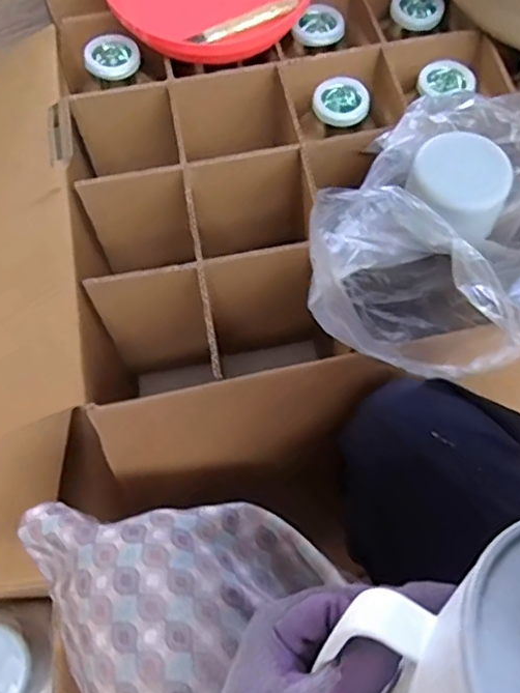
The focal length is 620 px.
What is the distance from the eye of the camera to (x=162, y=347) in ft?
2.257

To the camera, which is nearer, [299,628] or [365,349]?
[299,628]

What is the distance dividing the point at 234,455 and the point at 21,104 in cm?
44.8

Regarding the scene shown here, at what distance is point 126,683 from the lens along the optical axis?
1.229 feet

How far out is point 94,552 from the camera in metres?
0.419

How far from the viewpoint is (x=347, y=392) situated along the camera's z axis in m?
0.514

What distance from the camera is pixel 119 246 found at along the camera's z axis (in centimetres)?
75.4

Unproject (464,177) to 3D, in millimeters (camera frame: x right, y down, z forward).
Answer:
(174, -143, 527)

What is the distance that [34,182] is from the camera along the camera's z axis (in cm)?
66.8

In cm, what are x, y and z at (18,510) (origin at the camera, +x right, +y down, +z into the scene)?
(-24.5, 16.7, 63.6)

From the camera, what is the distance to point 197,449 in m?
0.522

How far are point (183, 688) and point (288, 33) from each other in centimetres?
64.4

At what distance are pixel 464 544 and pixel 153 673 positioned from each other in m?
0.219

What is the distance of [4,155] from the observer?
67.2 cm

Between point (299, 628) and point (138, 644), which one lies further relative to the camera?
point (138, 644)

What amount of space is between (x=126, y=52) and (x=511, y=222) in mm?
454

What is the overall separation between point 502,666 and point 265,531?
11.84 inches

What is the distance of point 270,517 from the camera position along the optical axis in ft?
1.550

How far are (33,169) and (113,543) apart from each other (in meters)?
0.428

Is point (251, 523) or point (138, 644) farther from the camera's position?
point (251, 523)

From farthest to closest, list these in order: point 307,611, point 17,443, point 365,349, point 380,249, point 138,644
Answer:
point 17,443
point 380,249
point 365,349
point 138,644
point 307,611

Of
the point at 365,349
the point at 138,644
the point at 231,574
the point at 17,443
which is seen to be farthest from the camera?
the point at 17,443

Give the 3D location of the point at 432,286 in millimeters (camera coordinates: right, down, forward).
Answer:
(151, -52, 541)
